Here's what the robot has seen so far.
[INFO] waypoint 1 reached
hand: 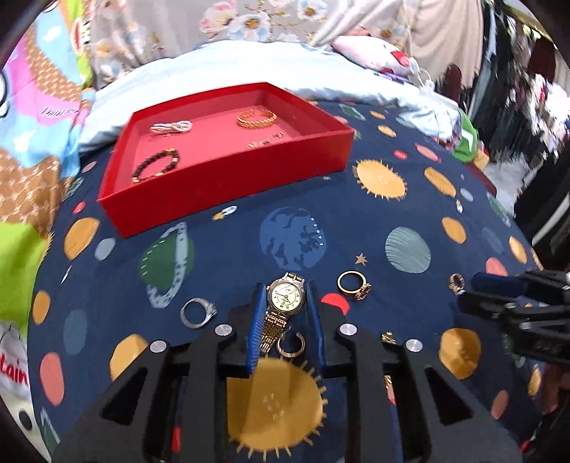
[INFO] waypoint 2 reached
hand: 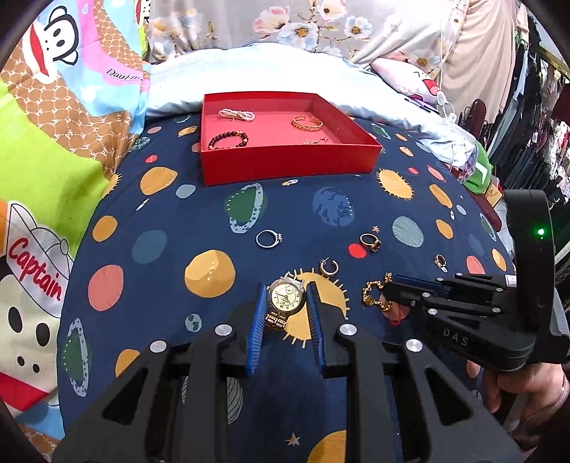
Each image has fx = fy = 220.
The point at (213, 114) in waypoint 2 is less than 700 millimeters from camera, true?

yes

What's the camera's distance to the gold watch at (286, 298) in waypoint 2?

118 millimeters

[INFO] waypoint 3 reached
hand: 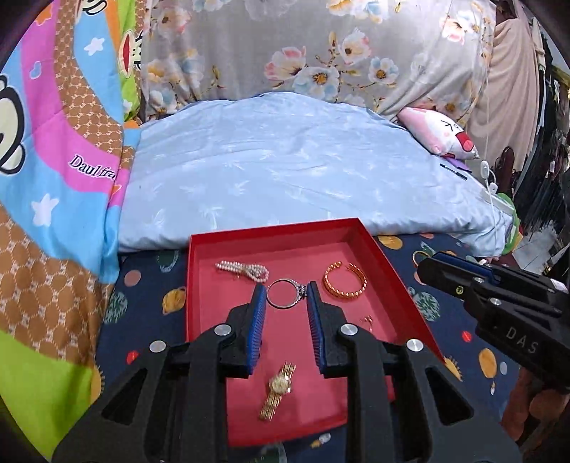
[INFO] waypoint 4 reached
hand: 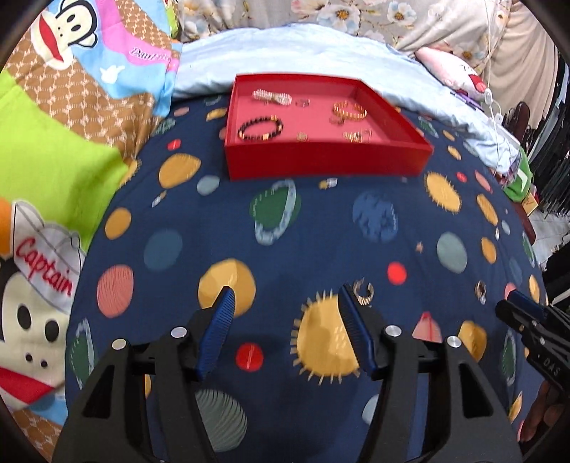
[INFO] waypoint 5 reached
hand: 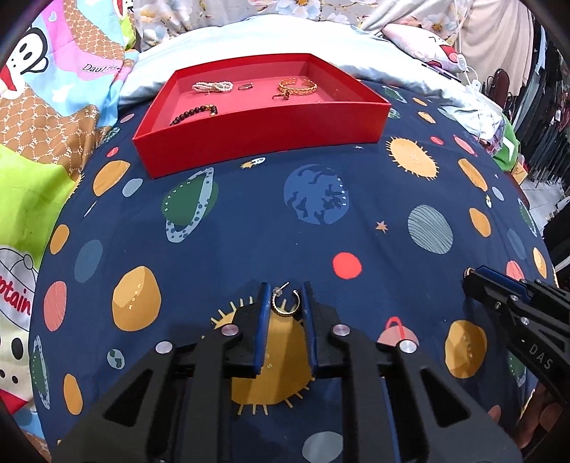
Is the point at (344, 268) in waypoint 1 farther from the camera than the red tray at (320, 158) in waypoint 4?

no

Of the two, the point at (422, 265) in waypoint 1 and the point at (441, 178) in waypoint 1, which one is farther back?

the point at (441, 178) in waypoint 1

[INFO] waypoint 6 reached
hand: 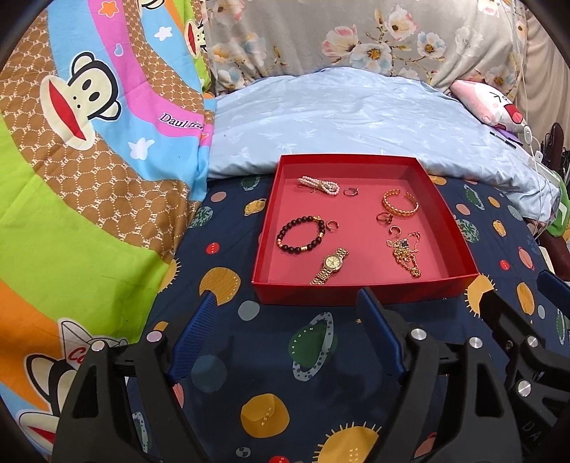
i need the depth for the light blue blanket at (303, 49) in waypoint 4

518 millimeters

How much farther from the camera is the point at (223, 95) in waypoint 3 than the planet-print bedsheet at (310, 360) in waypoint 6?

646 millimeters

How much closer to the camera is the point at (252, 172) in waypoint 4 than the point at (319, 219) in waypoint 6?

89 millimeters

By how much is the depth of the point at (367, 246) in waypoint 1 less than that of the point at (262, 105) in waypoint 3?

642 millimeters

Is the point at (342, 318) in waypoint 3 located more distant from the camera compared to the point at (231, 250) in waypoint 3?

no

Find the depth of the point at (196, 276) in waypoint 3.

254 millimeters

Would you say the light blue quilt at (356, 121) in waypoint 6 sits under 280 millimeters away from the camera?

no

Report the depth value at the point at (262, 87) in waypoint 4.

330 millimeters

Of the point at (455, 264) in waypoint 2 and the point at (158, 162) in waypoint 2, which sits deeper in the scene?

the point at (158, 162) in waypoint 2

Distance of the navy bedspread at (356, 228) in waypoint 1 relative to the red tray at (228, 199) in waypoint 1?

113 millimeters

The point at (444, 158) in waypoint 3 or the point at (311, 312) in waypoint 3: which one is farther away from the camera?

the point at (444, 158) in waypoint 3

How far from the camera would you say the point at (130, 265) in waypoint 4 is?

161 millimeters

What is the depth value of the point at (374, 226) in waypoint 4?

198 millimeters

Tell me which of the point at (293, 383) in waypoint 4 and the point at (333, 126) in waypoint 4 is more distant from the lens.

the point at (333, 126) in waypoint 4

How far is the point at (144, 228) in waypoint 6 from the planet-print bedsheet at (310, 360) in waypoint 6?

272 millimeters

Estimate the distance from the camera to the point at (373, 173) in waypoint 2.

306 millimeters

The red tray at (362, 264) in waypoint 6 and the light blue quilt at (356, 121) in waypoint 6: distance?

387 millimeters

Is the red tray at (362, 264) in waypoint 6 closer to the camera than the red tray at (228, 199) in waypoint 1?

no

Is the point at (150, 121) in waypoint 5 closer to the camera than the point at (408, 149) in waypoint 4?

yes

